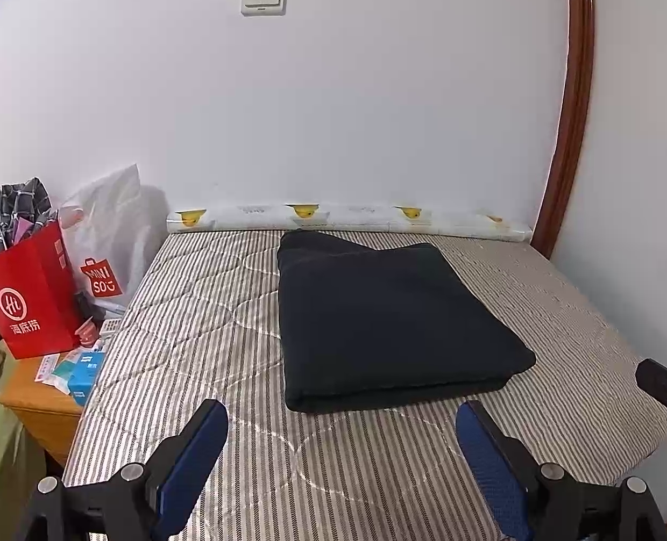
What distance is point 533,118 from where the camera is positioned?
67.7 cm

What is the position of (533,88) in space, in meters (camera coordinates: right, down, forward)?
(0.497, -0.485, 0.637)

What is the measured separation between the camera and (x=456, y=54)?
23.28 inches

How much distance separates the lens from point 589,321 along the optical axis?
1.607ft

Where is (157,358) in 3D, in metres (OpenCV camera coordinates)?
(-0.213, 0.099, 0.348)

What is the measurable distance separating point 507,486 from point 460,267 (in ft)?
1.914

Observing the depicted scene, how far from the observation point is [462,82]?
626 mm

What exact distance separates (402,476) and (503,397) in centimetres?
16.7

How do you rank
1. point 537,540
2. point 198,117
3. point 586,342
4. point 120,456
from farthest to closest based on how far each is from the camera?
point 198,117 > point 586,342 > point 120,456 > point 537,540

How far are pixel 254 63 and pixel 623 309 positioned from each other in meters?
0.982

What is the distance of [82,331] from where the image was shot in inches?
21.62

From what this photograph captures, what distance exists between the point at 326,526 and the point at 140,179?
28.47 inches

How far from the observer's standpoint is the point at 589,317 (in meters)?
0.503

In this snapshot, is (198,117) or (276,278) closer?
(276,278)

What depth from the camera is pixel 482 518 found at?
20.4 centimetres

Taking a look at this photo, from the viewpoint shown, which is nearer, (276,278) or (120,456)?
(120,456)

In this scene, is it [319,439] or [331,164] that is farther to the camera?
[331,164]

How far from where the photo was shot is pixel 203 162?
0.639 metres

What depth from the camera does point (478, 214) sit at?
0.784 metres

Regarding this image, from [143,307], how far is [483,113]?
79.8cm

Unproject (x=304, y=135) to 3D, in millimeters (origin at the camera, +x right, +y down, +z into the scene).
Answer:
(-61, -283, 649)

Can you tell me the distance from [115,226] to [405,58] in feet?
2.238

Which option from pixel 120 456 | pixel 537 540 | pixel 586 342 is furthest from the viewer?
pixel 586 342
